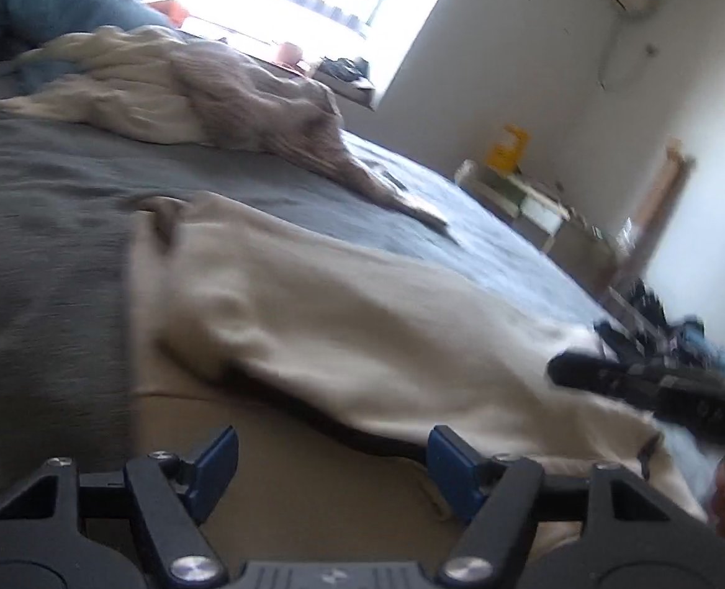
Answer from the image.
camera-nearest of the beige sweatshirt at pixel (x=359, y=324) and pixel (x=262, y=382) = pixel (x=262, y=382)
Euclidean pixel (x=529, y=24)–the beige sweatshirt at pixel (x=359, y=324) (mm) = 2727
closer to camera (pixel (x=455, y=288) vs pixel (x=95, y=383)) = pixel (x=95, y=383)
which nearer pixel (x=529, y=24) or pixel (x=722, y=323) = pixel (x=722, y=323)
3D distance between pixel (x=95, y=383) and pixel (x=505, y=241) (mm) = 1075
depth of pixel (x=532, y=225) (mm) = 2172
